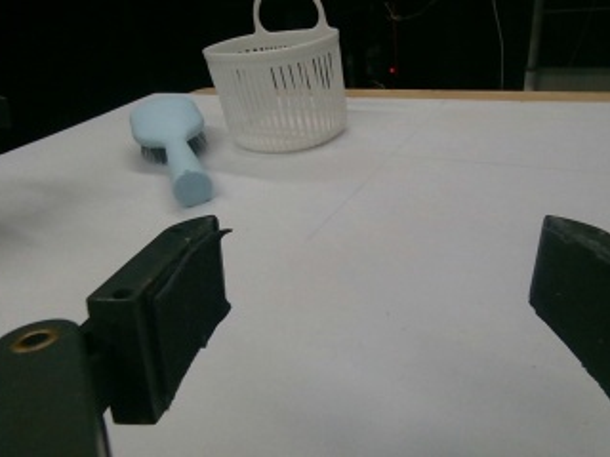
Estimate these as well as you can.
The depth at the hairbrush seen at x=172, y=136 is 40 cm.
The depth of the spot at x=323, y=40 is 34 cm.
The depth offset of the spot at x=361, y=65 relative to the spot at x=126, y=254 is 164 cm.
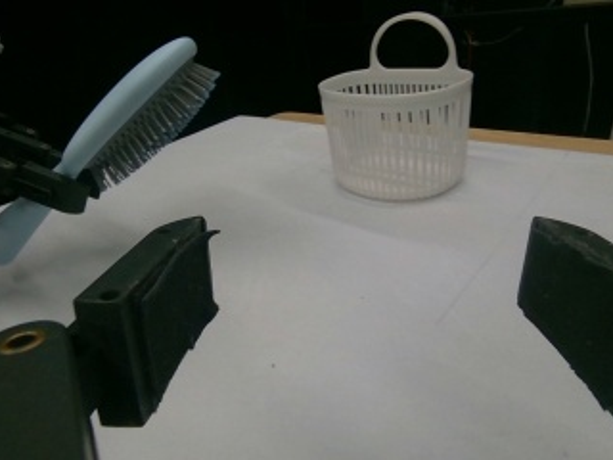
The depth at the spot at x=303, y=332 is 24 cm.
The depth of the spot at x=575, y=58 is 140 cm.
The depth offset of the basket seen at x=397, y=135 relative to the spot at x=0, y=167 is 6 cm.
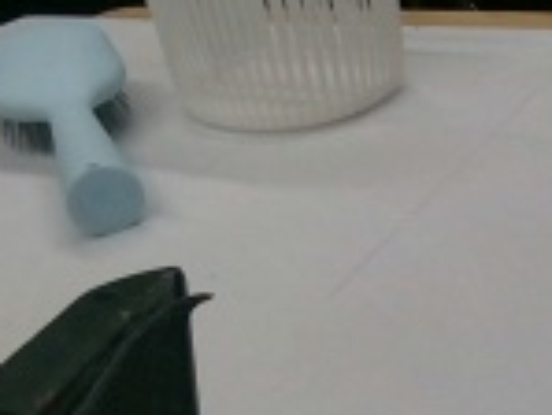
The depth at the hairbrush seen at x=64, y=101 is 42 cm.
The depth of the basket seen at x=272, y=5 is 37 cm.
The depth offset of the spot at x=357, y=235 relative to the spot at x=387, y=357 is 7 cm.
